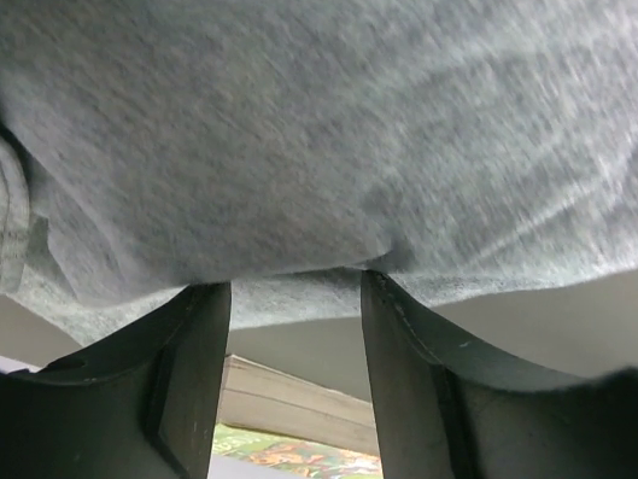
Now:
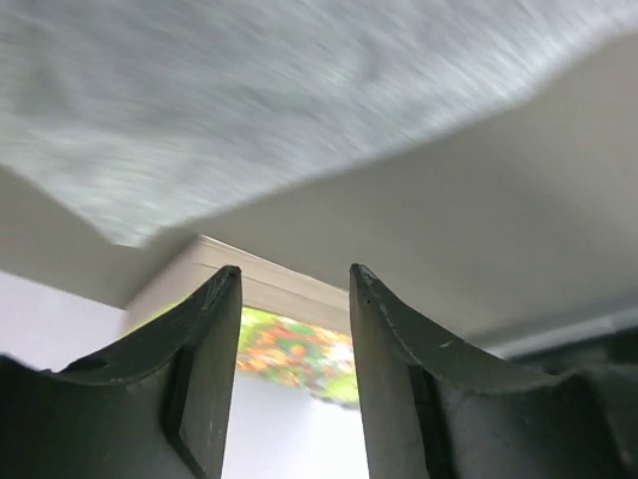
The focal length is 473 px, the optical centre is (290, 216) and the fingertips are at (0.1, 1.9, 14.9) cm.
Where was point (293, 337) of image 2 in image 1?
[315, 450]
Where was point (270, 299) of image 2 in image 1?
[296, 422]
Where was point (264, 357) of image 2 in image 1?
[281, 457]
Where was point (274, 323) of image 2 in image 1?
[298, 443]
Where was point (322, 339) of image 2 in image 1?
[347, 456]
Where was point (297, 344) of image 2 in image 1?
[318, 454]
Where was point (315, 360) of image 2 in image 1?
[335, 464]
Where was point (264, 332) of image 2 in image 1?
[286, 445]
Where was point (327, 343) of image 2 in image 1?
[351, 458]
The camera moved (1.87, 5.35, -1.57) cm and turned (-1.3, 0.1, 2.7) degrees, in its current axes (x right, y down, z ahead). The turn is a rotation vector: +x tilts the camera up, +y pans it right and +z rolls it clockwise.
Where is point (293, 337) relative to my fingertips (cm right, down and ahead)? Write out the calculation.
Match in image 1: (315, 450)
Lens distortion: small
Corrected for the turn = (315, 450) rotated by (1.3, -0.1, -2.7) degrees = (325, 435)
Parallax in y = 435 − 337 = 98 px
Pixels from centre = 435 − 216 = 219 px
Depth = (focal length × move down − pixels from centre × move ahead) / parallax = (473 × 5.35 − 219 × (-1.57)) / 98 = (2530.55 − (-343.83)) / 98 = 2874.38 / 98 = 29.3 cm
Right of the camera = (x − centre x) × depth / focal length = (293 − 290) × 29.3 / 473 = 0.2 cm
Down from the camera = (y − centre y) × depth / focal length = (337 − 216) × 29.3 / 473 = 7.5 cm
Offset = (right, down, depth) − fingertips = (0.2, 7.5, 29.3) − (0.1, 1.9, 14.9) = (0.1, 5.6, 14.4) cm
Between the fingers? no
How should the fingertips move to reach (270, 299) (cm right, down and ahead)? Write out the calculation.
Match in image 1: (296, 422)
Lens distortion: small
Corrected for the turn = (296, 422) rotated by (1.3, -0.1, -2.7) degrees = (304, 409)
Parallax in y = 409 − 299 = 110 px
Pixels from centre = 409 − 216 = 193 px
Depth = (focal length × move down − pixels from centre × move ahead) / parallax = (473 × 5.35 − 193 × (-1.57)) / 110 = (2530.55 − (-303.01)) / 110 = 2833.56 / 110 = 25.8 cm
Right of the camera = (x − centre x) × depth / focal length = (270 − 290) × 25.8 / 473 = -1.1 cm
Down from the camera = (y − centre y) × depth / focal length = (299 − 216) × 25.8 / 473 = 4.5 cm
Offset = (right, down, depth) − fingertips = (-1.1, 4.5, 25.8) − (0.1, 1.9, 14.9) = (-1.2, 2.6, 10.9) cm
Between the fingers? no
